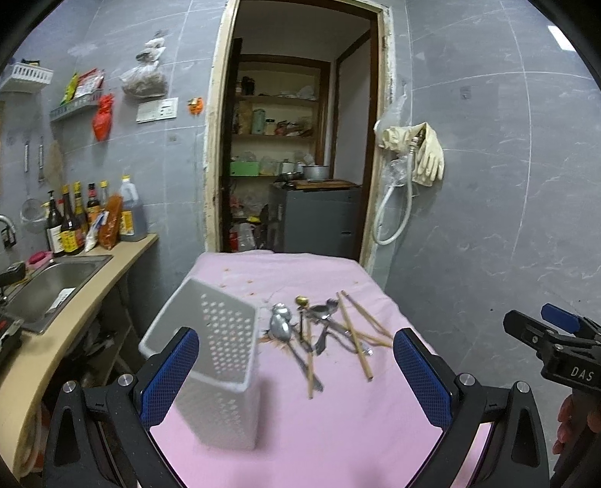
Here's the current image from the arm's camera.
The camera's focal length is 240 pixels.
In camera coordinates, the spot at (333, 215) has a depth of 1.378 m.
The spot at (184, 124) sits 0.725 m from the camera.
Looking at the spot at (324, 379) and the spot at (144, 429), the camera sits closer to the spot at (144, 429).
